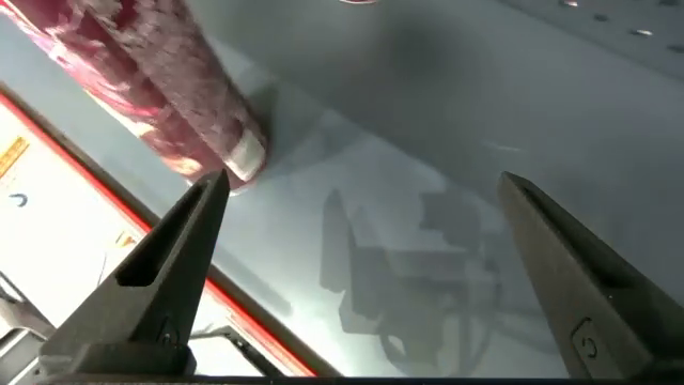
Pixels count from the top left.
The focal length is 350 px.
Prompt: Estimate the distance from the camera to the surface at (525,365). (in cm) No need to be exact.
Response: about 20 cm

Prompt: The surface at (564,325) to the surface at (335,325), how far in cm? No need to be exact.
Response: about 16 cm

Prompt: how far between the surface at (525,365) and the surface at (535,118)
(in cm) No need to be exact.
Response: about 17 cm

